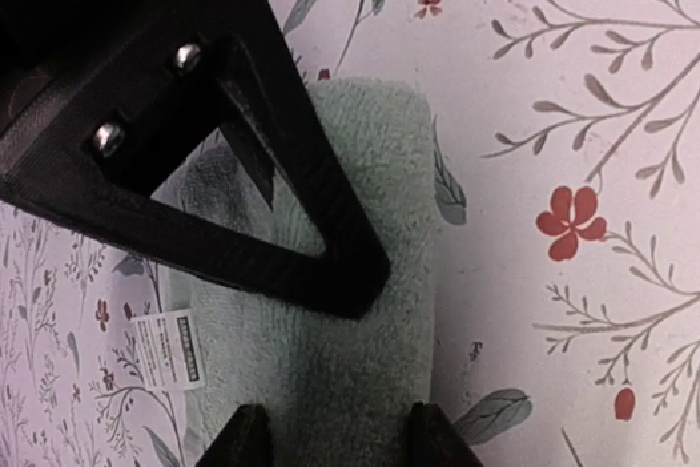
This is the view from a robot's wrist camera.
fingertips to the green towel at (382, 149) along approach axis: 1.2 inches
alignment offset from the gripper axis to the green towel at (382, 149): right: 0.4 inches / up: 2.1 inches
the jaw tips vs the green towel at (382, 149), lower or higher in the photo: lower
